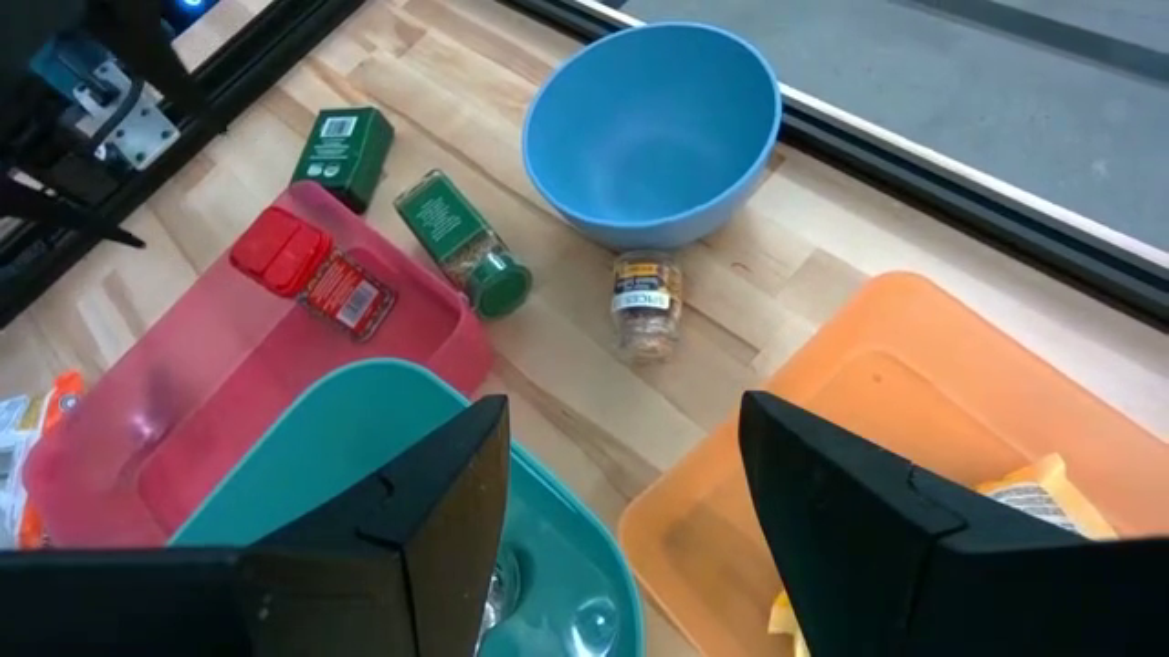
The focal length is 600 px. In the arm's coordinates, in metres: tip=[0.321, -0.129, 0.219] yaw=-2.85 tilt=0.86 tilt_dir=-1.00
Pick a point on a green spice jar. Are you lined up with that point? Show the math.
Green spice jar: at (457, 238)
Spot straight below the gripper: (740, 550)
Gap right in the image ≈ -0.151 m
Gap up in the image ≈ 0.185 m
Image right, in the arm's axes = (cos(yaw), sin(yaw)) = (cos(-2.85), sin(-2.85)) = (-0.958, -0.287)
Image up, in the arm's axes = (-sin(yaw), cos(yaw)) = (0.287, -0.958)
Move = gap right · image right + gap up · image up = -0.151 · (-0.958, -0.287) + 0.185 · (0.287, -0.958) = (0.198, -0.134) m
Target = tip + move = (0.321, -0.129) + (0.198, -0.134) = (0.519, -0.263) m
Length of the move = √(0.198² + (-0.134)²) = 0.239 m
Lined up (within 0.02 m)? 0.239 ≥ 0.02, so no
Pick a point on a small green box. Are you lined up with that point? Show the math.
Small green box: at (338, 148)
Spot straight below the gripper: (740, 550)
Gap right in the image ≈ -0.269 m
Gap up in the image ≈ 0.295 m
Image right, in the arm's axes = (cos(yaw), sin(yaw)) = (cos(-2.85), sin(-2.85)) = (-0.958, -0.287)
Image up, in the arm's axes = (-sin(yaw), cos(yaw)) = (0.287, -0.958)
Move = gap right · image right + gap up · image up = -0.269 · (-0.958, -0.287) + 0.295 · (0.287, -0.958) = (0.342, -0.205) m
Target = tip + move = (0.321, -0.129) + (0.342, -0.205) = (0.663, -0.334) m
Length of the move = √(0.342² + (-0.205)²) = 0.399 m
Lined up (within 0.02 m)? 0.399 ≥ 0.02, so no
